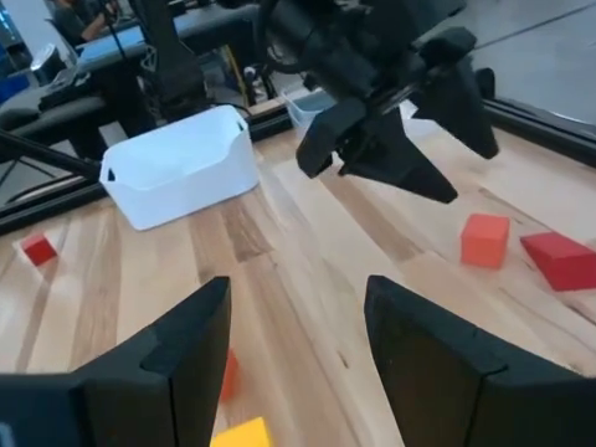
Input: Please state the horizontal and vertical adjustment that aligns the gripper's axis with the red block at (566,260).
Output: Right: 0.213 m / down: 0.068 m
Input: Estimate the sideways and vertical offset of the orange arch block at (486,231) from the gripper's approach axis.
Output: Right: 0.170 m / down: 0.060 m
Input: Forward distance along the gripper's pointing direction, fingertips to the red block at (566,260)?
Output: 0.168 m
